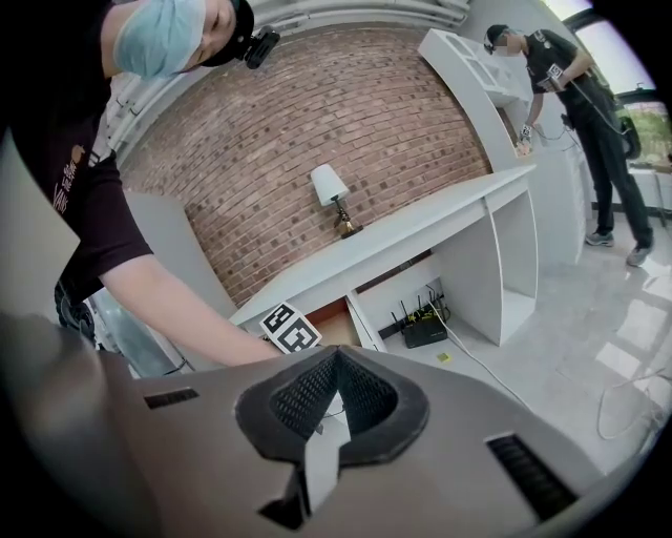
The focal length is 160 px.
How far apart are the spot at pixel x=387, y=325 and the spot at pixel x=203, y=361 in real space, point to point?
41.6 in
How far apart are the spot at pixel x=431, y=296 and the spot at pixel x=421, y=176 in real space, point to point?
31.7 in
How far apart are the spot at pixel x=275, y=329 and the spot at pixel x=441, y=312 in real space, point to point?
42.8 in
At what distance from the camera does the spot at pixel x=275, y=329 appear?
9.2 in
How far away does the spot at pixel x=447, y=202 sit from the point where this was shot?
15.3 in
